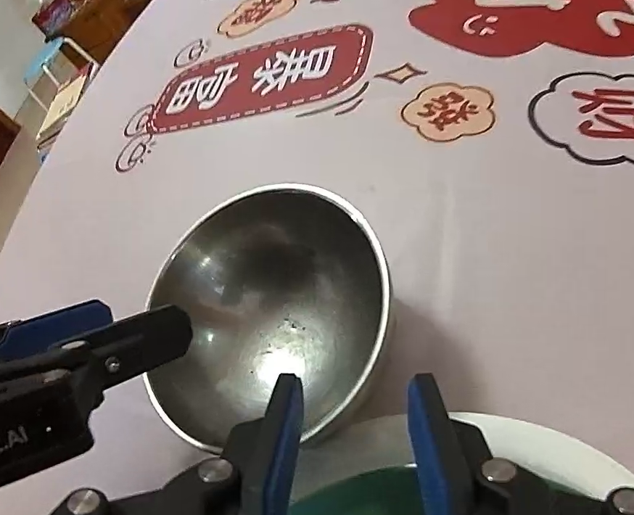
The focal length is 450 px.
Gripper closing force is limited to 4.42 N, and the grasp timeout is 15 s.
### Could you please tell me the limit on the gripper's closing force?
The gripper's closing force is limited to 4.42 N.

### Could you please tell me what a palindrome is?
A palindrome is a word or phrase that reads the same forwards and backwards, such as "level".

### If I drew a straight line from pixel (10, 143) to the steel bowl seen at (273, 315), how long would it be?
367.2 centimetres

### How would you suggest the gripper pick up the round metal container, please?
Grip the rim gently, one finger inside.

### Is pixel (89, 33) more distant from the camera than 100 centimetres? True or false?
true

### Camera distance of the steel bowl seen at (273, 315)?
19.1 centimetres

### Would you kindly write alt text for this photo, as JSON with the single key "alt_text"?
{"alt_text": "A shiny metal bowl on a pale tablecloth with red printed designs, with black and blue gripper fingers in the foreground."}

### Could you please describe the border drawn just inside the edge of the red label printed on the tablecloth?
It is a pale dashed line, rather like stitching.

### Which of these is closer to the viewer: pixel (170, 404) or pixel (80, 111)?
pixel (170, 404)

